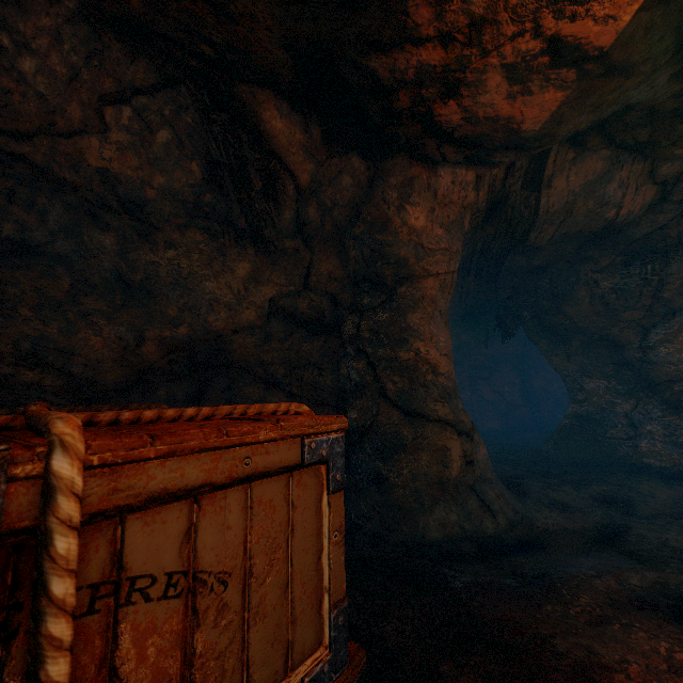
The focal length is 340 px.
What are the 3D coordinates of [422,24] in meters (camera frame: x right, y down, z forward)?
(0.66, -2.59, 2.78)

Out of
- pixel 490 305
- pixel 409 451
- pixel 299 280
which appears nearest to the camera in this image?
pixel 409 451

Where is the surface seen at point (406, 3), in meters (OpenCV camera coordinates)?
(0.50, -2.61, 2.64)

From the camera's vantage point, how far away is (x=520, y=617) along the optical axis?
270 cm

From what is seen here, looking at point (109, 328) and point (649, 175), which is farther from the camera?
point (649, 175)

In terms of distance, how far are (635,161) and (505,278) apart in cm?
445

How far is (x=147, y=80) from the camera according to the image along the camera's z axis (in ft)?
11.5

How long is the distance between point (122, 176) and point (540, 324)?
9699 millimetres

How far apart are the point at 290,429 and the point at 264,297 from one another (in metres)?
4.07

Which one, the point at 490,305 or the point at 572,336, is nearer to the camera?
the point at 572,336

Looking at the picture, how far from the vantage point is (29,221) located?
384 cm

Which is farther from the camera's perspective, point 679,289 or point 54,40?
point 679,289

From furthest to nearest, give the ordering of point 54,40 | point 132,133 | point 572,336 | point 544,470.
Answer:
point 572,336 → point 544,470 → point 132,133 → point 54,40

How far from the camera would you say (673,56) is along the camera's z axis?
3.33 m

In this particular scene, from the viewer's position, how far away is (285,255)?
16.0ft

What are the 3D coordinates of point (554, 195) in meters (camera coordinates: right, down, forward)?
(3.37, -2.31, 5.41)

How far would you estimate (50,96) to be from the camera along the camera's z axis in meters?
3.19

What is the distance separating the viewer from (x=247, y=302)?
15.6ft

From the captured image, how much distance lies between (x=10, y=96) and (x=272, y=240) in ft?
8.91

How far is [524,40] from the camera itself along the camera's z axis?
2.91 m

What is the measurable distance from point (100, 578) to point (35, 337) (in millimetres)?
3731

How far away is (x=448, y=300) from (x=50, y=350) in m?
4.92

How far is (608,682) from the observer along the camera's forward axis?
212 centimetres
